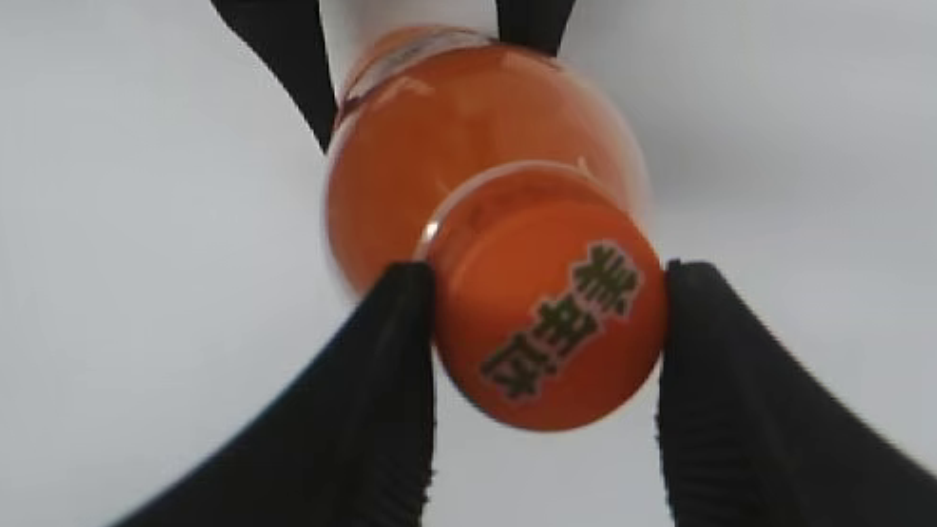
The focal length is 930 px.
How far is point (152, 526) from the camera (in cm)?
6.8
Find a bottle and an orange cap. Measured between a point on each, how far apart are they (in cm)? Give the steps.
Bottle: pixel (483, 164), depth ≈ 14.5 cm
Orange cap: pixel (550, 312), depth ≈ 11.7 cm
Offset across the image ≈ 2.1 cm
Depth offset = 14.5 - 11.7 = 2.8 cm
Straight-line distance = √(offset across the image² + depth offset²) = √(2.1² + 2.8²) = 3.5 cm
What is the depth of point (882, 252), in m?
0.397
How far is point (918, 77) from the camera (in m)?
0.390
